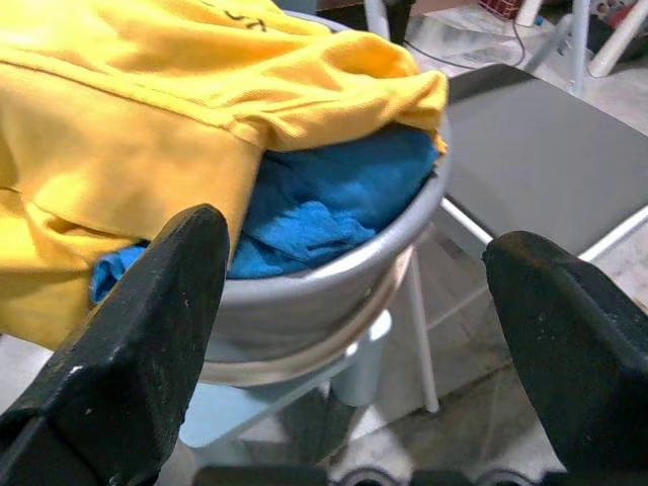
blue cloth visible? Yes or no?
yes
